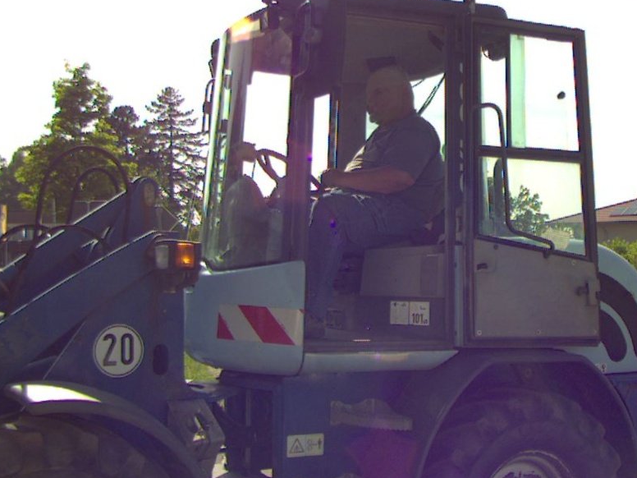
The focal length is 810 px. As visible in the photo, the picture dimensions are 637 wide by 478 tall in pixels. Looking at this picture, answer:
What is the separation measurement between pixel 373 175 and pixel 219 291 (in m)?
0.88

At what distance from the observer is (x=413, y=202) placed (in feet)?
12.4

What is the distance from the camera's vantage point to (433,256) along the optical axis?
142 inches

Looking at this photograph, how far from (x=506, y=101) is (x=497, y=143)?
18cm

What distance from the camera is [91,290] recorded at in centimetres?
306

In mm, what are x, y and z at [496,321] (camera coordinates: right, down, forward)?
(760, 337, 3402)

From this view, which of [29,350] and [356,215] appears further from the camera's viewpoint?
[356,215]

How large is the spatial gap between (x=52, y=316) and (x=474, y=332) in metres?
1.72

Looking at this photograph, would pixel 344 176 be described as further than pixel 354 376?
Yes

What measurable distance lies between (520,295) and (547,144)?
650 millimetres

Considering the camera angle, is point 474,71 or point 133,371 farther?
point 474,71

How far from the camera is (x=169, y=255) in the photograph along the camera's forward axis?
10.5 ft

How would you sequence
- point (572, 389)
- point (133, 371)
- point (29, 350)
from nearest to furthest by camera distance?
point (29, 350) → point (133, 371) → point (572, 389)

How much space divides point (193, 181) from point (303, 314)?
0.75m

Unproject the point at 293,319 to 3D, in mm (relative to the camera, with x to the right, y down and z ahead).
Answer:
(-102, 321, 3360)

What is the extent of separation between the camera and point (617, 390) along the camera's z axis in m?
3.67

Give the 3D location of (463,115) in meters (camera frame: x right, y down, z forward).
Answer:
(0.65, -0.53, 3.61)

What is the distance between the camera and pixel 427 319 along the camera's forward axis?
361cm

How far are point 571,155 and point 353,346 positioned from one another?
1.27 m

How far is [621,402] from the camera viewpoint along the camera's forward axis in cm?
372

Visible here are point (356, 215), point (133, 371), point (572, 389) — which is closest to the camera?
point (133, 371)

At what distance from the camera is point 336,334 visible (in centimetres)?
330

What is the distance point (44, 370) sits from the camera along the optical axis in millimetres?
2952
